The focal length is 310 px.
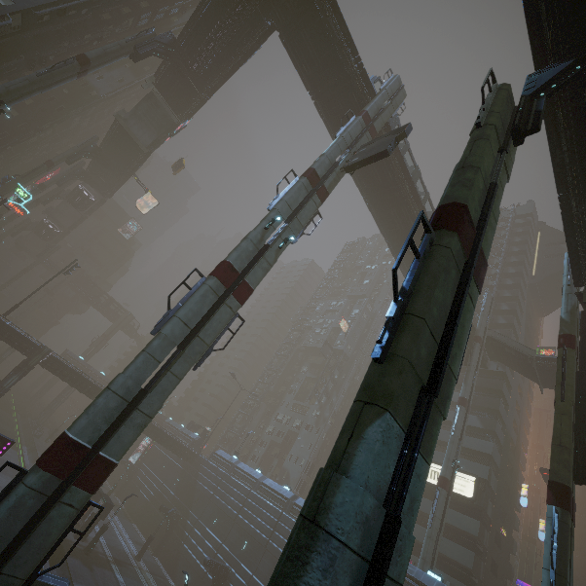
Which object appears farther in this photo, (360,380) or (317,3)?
(360,380)

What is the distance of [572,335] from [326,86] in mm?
27257

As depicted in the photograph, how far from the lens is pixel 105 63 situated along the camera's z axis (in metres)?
28.9

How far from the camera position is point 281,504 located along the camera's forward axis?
36.0 m

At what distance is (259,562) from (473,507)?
24889 mm

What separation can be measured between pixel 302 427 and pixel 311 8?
59951 mm

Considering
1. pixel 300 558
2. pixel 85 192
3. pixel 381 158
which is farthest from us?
pixel 85 192

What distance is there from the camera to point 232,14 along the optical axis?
2723 cm

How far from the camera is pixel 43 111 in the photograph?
151 ft

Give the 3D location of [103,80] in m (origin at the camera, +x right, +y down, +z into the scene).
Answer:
(-31.33, -35.17, 51.76)

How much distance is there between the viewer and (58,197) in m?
61.8

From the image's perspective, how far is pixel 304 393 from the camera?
6834 cm

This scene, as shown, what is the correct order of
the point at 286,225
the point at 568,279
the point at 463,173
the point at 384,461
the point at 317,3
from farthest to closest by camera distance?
the point at 317,3 > the point at 568,279 > the point at 286,225 > the point at 463,173 > the point at 384,461

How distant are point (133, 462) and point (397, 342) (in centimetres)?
6788

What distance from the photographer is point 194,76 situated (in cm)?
3454

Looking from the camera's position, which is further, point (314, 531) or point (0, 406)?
point (0, 406)

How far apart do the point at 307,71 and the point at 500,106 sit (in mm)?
23239

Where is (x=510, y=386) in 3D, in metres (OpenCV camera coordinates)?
(31.87, 13.80, 45.52)

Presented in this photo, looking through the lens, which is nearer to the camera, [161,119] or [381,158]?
[381,158]

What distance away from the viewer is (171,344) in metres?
13.0

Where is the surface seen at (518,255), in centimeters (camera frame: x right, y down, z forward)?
(4283, -705, 5916)

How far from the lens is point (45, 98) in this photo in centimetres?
4627

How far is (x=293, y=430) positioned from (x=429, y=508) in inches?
1124
